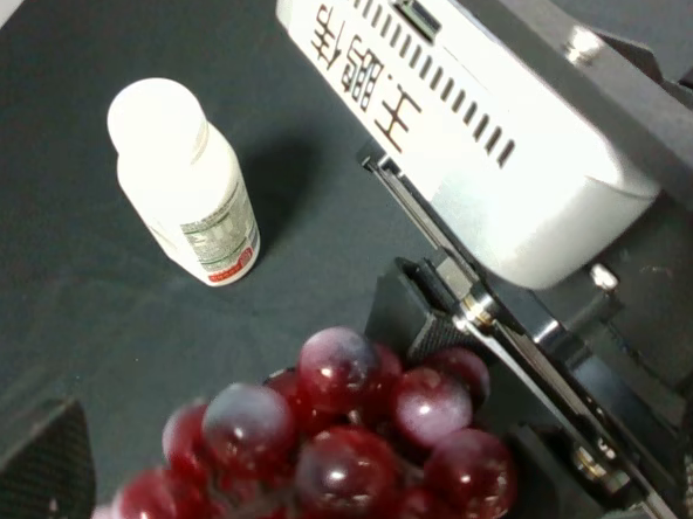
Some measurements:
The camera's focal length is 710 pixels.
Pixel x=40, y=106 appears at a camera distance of 47.9 centimetres.
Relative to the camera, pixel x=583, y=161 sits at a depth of 11.2 centimetres.
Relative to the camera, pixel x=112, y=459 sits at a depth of 40.3 centimetres.
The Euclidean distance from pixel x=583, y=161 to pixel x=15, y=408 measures 38.8 centimetres.
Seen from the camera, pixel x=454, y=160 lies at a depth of 13.3 centimetres.
